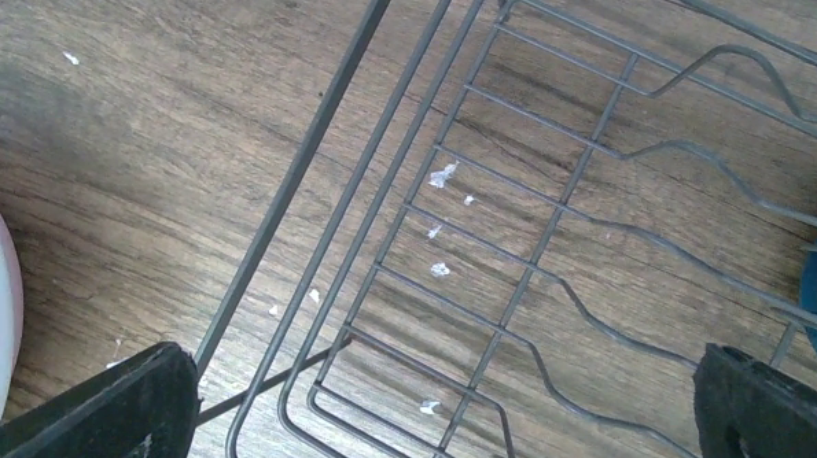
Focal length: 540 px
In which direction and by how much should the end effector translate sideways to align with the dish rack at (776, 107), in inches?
Right 6.0 in.
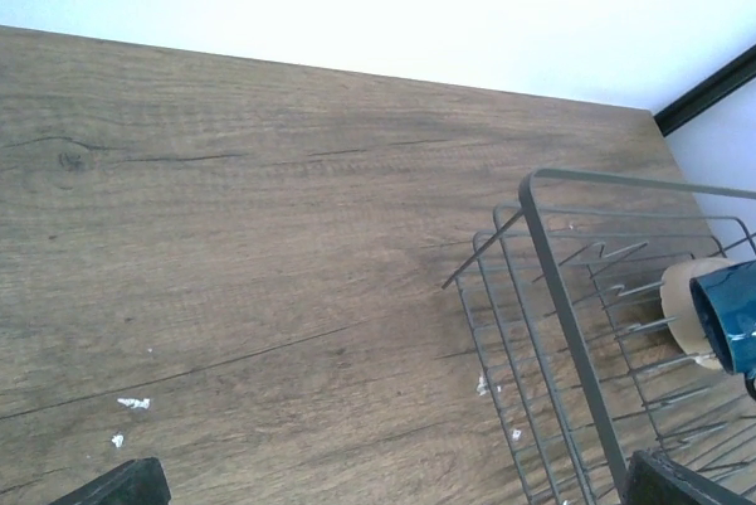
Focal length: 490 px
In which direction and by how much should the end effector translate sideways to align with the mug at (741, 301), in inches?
Right 10.5 in.
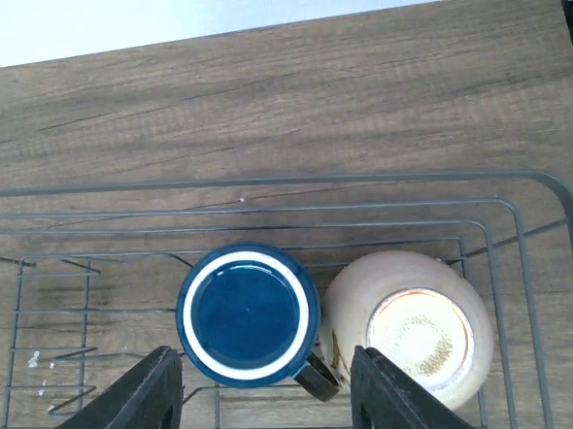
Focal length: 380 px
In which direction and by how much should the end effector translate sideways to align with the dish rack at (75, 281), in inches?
Left 6.6 in.
